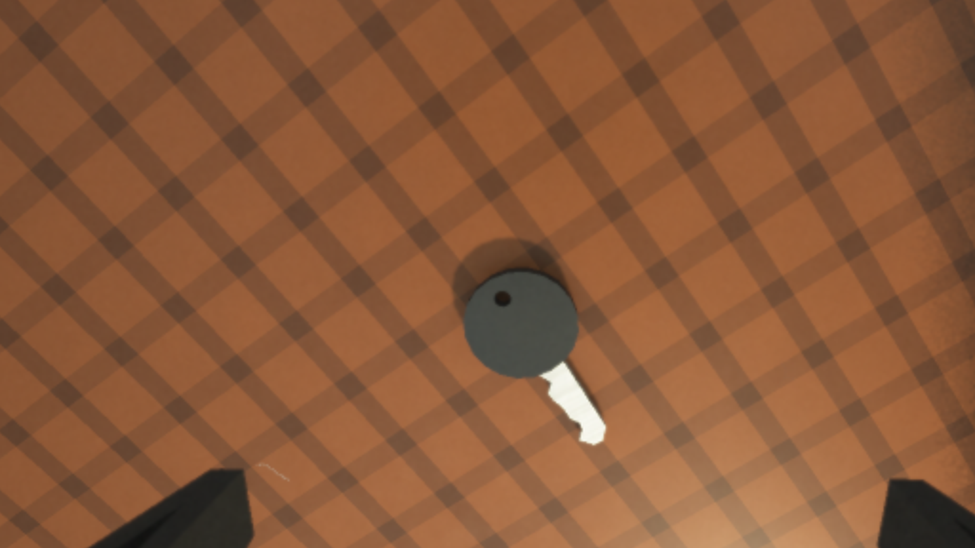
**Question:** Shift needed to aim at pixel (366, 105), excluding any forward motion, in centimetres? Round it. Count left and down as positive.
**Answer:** 4, -5

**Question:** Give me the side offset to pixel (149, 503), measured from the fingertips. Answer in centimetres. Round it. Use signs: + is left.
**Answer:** 11

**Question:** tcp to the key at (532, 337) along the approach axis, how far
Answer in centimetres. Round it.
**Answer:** 7

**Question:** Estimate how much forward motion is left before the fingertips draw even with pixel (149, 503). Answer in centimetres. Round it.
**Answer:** 7

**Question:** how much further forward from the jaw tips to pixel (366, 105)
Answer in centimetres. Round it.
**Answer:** 7

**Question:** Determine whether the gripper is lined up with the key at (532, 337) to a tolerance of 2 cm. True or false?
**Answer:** true

